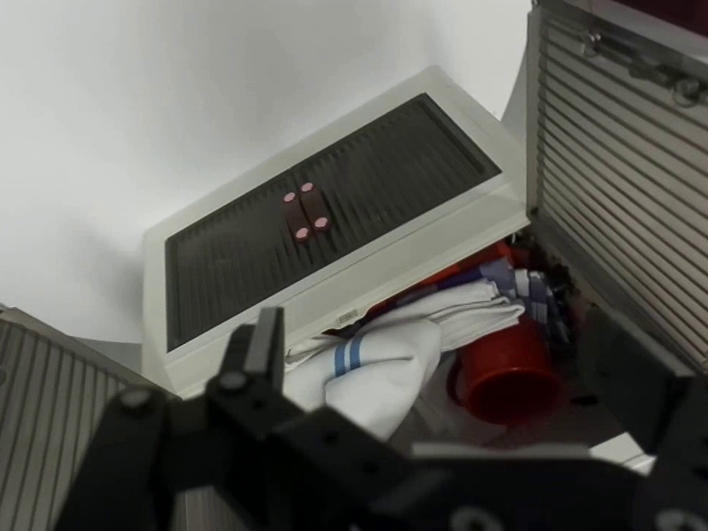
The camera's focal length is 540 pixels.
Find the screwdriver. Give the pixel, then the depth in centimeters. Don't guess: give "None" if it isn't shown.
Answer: None
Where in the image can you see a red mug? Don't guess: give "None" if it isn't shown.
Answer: [512, 376]
